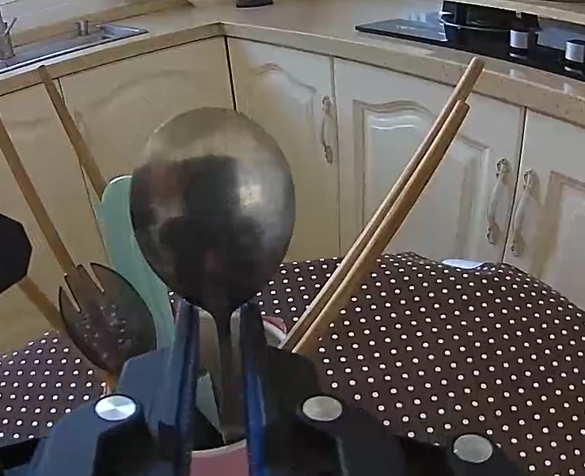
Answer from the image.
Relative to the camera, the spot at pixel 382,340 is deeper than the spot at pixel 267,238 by 9 inches.
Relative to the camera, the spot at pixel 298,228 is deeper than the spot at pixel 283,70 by 9 inches.
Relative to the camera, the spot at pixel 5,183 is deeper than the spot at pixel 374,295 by 23 inches.
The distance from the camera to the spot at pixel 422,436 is 11 inches.
